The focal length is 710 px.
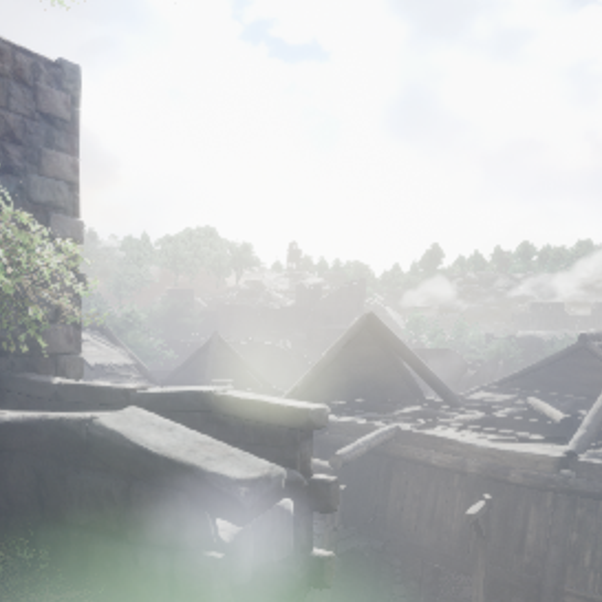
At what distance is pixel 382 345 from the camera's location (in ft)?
87.5

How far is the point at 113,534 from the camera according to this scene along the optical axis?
4.29 metres

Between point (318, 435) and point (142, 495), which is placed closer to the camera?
point (142, 495)

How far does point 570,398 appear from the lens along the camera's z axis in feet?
107

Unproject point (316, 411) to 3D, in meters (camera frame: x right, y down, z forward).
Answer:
(0.15, 1.20, 7.30)

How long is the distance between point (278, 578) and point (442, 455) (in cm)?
1146

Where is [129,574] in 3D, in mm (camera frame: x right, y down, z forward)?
(-1088, 1736, 4153)

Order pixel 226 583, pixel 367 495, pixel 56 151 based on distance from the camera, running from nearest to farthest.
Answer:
pixel 226 583 → pixel 56 151 → pixel 367 495

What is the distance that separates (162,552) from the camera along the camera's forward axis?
409cm

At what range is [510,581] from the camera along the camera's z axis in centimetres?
1633

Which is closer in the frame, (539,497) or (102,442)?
(102,442)

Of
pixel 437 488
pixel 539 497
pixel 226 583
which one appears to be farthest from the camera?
pixel 437 488

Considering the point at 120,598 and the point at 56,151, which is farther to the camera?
the point at 56,151

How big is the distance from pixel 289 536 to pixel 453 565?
13.3 meters

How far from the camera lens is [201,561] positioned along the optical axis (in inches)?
154

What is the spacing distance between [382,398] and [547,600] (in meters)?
12.0

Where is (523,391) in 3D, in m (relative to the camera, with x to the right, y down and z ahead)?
(10.40, 4.55, 33.73)

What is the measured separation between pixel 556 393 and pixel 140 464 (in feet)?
104

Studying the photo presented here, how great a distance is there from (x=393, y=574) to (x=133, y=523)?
52.4 ft

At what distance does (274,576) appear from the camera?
24.0ft

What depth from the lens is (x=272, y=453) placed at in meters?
7.43

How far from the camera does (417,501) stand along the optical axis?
59.8 ft

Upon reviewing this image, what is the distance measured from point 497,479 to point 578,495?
1925 millimetres
